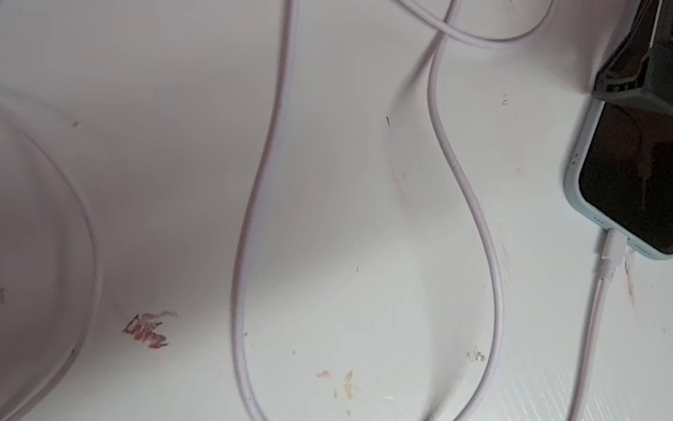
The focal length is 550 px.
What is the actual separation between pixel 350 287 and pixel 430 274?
0.124ft

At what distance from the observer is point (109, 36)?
0.239 metres

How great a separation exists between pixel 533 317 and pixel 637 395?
0.226ft

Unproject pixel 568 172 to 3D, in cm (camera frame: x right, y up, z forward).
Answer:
(12.2, 1.9, 27.4)

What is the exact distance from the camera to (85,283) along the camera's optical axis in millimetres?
223

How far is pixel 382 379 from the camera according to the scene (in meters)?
0.240

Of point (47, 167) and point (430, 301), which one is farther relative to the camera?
point (430, 301)

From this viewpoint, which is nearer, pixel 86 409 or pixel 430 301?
pixel 86 409

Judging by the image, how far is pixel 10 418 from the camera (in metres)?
0.210

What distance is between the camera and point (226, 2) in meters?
0.252

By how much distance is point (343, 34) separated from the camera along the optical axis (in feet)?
0.858

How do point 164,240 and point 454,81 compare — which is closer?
point 164,240

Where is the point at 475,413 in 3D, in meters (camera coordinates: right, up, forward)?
(0.064, -0.085, 0.246)

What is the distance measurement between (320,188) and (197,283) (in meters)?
0.062

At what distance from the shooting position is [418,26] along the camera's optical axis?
27.2 cm

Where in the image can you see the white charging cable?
[614,252]

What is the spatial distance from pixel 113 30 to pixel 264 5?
2.47 inches

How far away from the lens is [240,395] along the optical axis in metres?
0.228
